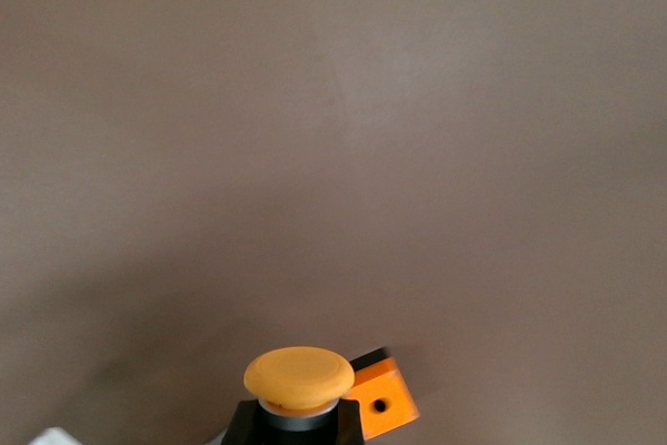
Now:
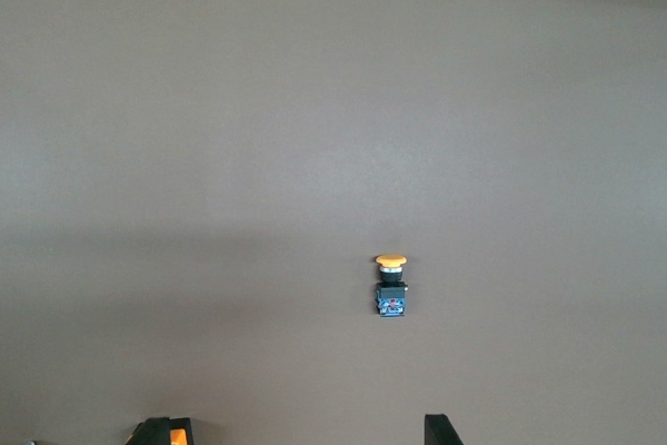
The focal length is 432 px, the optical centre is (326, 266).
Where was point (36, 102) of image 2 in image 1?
[129, 73]
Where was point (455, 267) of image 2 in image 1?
[627, 94]
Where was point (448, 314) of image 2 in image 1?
[629, 151]
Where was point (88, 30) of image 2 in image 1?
out of view
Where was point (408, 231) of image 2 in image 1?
[565, 72]
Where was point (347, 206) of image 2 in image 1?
[491, 67]
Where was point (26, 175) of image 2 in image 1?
[147, 156]
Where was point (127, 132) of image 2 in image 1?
[232, 70]
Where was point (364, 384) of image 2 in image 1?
[552, 256]
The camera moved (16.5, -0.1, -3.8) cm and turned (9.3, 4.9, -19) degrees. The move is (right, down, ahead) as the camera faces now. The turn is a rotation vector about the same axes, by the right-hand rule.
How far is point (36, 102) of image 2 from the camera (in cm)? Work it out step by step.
Same point in image 1: (129, 73)
Lens distortion: small
Without the rotation = (129, 73) rotated by (-9.3, -4.9, 19) degrees = (160, 89)
Parallax in x = 160 - 36 = 124 px
Pixels from centre = 160 - 326 = -166 px
Depth = (focal length × move right - pixels from centre × move ahead) / parallax = (432 × 16.5 - (-166) × (-3.8)) / 124 = (7128 - 630.8) / 124 = 6497.2 / 124 = 52.4 cm
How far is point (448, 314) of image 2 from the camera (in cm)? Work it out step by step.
Same point in image 1: (629, 151)
Lens distortion: small
Without the rotation = (629, 151) rotated by (-9.3, -4.9, 19) degrees = (583, 318)
Parallax in x = 583 - 448 = 135 px
Pixels from centre = 583 - 326 = 257 px
Depth = (focal length × move right - pixels from centre × move ahead) / parallax = (432 × 16.5 - 257 × (-3.8)) / 135 = (7128 - (-976.6)) / 135 = 8104.6 / 135 = 60.0 cm
